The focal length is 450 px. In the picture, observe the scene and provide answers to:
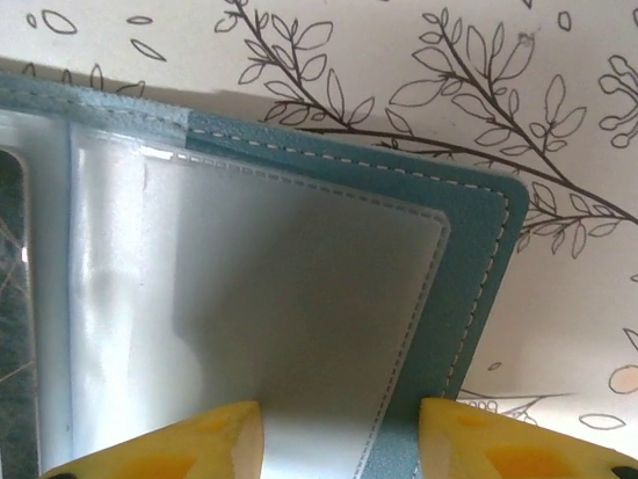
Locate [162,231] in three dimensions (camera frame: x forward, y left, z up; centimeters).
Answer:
(8.2, 2.8, 0.1)

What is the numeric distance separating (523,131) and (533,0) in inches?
0.82

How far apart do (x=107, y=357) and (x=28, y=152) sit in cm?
4.0

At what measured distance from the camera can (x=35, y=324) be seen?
0.088 metres

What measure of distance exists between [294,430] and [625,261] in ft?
0.251

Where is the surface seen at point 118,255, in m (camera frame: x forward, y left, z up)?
(0.083, 0.036, -0.003)

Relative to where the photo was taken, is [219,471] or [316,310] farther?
[316,310]

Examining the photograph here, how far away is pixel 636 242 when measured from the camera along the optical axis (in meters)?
0.087

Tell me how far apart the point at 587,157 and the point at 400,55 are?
39 millimetres

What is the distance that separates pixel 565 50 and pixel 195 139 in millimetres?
64

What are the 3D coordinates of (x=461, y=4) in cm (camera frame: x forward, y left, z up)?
(7.3, -2.3, 3.8)

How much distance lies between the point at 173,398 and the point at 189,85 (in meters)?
0.061

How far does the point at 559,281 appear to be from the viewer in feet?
0.294

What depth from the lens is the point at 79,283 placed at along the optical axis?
85 millimetres

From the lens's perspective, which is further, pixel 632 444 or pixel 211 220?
pixel 632 444

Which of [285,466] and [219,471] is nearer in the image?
[219,471]

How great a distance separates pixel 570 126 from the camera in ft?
0.260

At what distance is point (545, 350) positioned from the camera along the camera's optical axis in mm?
96

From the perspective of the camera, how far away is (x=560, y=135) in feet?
0.262

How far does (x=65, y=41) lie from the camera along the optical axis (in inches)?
2.94

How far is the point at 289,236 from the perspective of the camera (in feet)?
0.265
